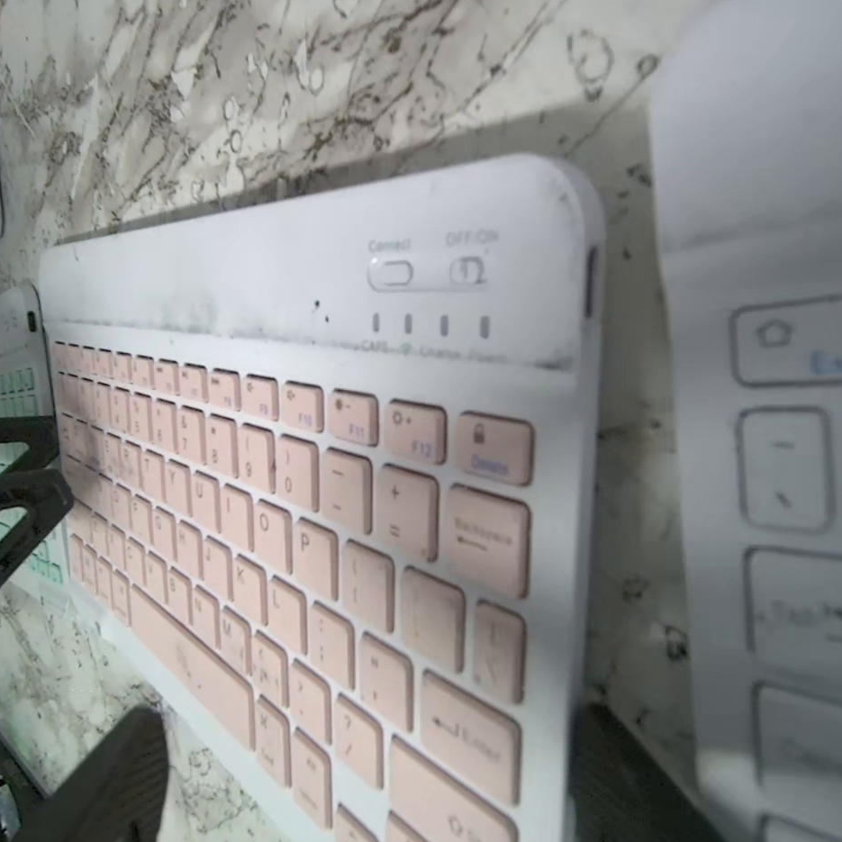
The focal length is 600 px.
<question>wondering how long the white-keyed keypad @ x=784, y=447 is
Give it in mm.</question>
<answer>Roughly 14 mm.</answer>
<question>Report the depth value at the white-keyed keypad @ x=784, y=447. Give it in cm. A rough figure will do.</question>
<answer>Roughly 8 cm.</answer>
